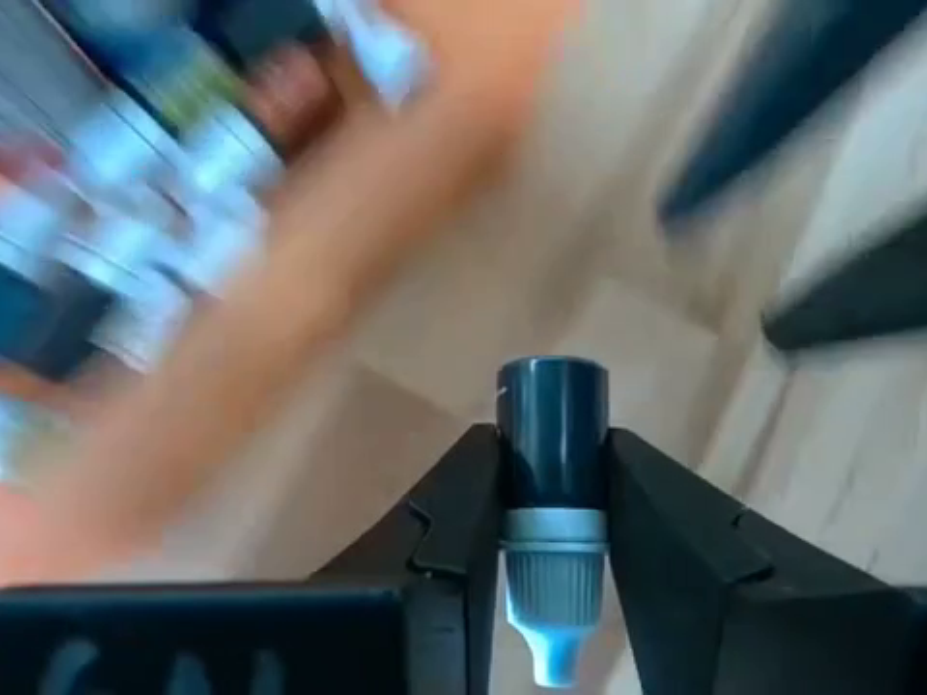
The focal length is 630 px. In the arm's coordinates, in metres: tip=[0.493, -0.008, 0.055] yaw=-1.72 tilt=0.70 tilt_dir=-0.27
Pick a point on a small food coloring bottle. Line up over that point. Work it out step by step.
Small food coloring bottle: at (555, 429)
Going straight down, the gripper lands at: (564, 462)
Gap right in the image ≈ -0.004 m
Gap up in the image ≈ 0.002 m
Image right, in the arm's axes = (cos(yaw), sin(yaw)) = (cos(-1.72), sin(-1.72)) = (-0.149, -0.989)
Image up, in the arm's axes = (-sin(yaw), cos(yaw)) = (0.989, -0.149)
Move = gap right × image right + gap up × image up = -0.004 × (-0.149, -0.989) + 0.002 × (0.989, -0.149) = (0.003, 0.004) m
Target = tip + move = (0.493, -0.008) + (0.003, 0.004) = (0.496, -0.004) m
Length of the move = √(0.003² + 0.004²) = 0.005 m
Already lined up (within 0.02 m)? 0.005 < 0.02, so yes
